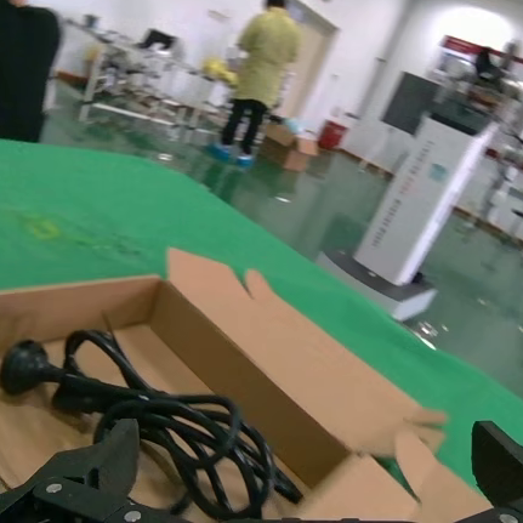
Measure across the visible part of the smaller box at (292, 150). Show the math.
Physical size ≈ 61.6 cm
Endpoints: (264, 137), (309, 159)
Apparent size = sqrt((309 - 264)^2 + (159 - 137)^2) = 50 px
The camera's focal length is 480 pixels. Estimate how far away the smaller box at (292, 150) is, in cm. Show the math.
Distance = focal length * physical size / apparent size = 480 * 61.6 / 50 = 591.4 cm
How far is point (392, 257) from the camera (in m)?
2.497
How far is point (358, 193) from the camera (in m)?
5.814
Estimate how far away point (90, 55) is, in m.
4.906
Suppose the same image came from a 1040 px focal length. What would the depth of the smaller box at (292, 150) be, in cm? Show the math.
Distance = focal length * physical size / apparent size = 1040 * 61.6 / 50 = 1281.3 cm
